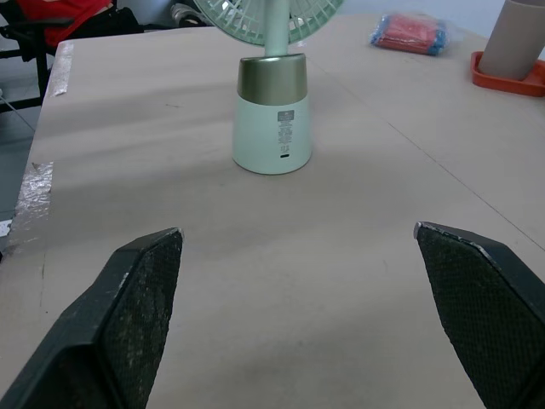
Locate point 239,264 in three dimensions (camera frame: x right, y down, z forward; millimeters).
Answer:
(-23, 42, 233)

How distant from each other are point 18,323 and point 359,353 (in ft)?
0.671

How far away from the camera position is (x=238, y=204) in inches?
10.96

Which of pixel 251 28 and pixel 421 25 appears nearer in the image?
pixel 251 28

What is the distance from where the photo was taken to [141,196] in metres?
0.283

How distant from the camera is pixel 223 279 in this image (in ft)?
0.731

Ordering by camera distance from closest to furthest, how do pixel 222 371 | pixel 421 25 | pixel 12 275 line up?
1. pixel 222 371
2. pixel 12 275
3. pixel 421 25

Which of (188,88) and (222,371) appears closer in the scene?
(222,371)

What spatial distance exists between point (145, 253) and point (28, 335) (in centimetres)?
17.8

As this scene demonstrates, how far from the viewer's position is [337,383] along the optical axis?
0.175 m

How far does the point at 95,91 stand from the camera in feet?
1.414

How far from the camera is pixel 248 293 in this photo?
0.707 ft

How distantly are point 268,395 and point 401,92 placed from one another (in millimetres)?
421

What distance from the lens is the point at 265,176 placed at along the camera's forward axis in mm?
307

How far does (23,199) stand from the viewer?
27.9 cm

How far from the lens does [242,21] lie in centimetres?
26.1

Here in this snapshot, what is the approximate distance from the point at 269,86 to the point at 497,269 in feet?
0.777

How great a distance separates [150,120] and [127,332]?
35.6 centimetres

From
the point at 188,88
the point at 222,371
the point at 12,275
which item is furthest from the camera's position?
the point at 188,88

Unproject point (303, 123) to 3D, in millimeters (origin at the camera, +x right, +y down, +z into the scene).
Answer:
(28, -73, 293)

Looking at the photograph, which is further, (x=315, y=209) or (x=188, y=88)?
(x=188, y=88)

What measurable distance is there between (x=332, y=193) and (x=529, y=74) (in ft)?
1.402

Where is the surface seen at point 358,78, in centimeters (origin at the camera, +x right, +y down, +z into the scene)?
(12.6, -18.6, 48.2)
